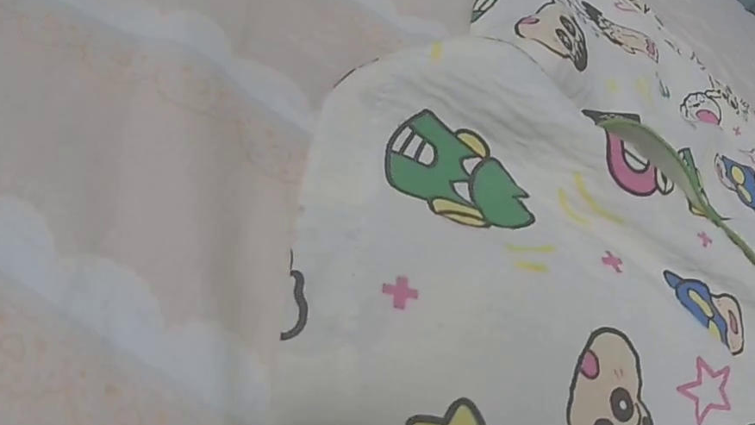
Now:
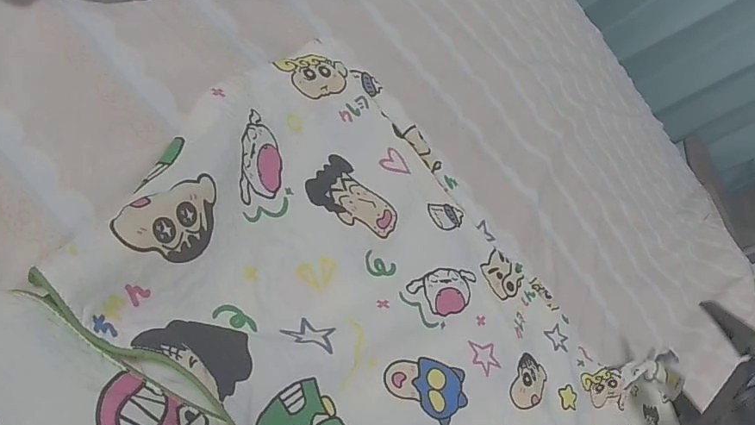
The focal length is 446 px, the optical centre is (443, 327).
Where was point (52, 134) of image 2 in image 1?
out of view
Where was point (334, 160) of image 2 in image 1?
[585, 6]
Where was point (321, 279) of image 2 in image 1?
[640, 84]
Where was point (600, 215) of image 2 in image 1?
[745, 66]
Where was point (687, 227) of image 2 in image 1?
out of view
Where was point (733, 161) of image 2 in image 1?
out of view
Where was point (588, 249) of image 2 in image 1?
[754, 92]
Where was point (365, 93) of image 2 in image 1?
out of view
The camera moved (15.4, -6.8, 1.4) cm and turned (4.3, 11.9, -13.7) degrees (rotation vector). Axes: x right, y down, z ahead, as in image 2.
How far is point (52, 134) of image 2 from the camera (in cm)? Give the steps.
Same point in image 1: out of view, so can't triangulate
Estimated depth ≈ 15.7 cm
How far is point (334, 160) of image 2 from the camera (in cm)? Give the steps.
Same point in image 1: (585, 6)
Lens distortion: too large to triangulate
Estimated depth ≈ 26.5 cm
